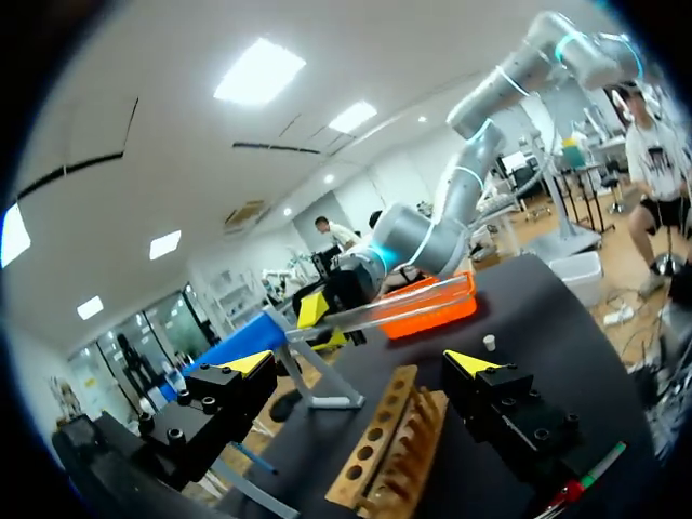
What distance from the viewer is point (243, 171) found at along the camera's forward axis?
8.722ft

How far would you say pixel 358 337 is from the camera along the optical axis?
1.005ft

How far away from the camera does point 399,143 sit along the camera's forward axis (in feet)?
15.108

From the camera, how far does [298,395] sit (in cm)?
132.8

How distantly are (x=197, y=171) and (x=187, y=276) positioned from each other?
122.35 inches

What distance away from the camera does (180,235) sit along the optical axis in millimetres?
2879

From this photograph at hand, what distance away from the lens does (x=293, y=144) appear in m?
2.751

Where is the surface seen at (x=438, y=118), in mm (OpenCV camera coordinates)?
(1716, -3219, 3851)

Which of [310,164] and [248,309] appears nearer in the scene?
[310,164]

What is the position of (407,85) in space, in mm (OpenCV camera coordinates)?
(704, -2609, 2405)

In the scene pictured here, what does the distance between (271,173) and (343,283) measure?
358.0 cm

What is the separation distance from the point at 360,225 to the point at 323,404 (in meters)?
5.624

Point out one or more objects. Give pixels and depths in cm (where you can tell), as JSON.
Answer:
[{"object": "tube", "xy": [389, 309]}, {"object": "rack", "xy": [384, 448], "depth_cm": 21.2}]

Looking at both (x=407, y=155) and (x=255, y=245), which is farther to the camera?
(x=255, y=245)

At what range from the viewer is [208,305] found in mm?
4054

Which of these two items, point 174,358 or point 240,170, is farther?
point 174,358

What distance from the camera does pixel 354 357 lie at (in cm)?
65.1

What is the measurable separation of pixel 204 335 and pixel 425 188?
21.155 ft
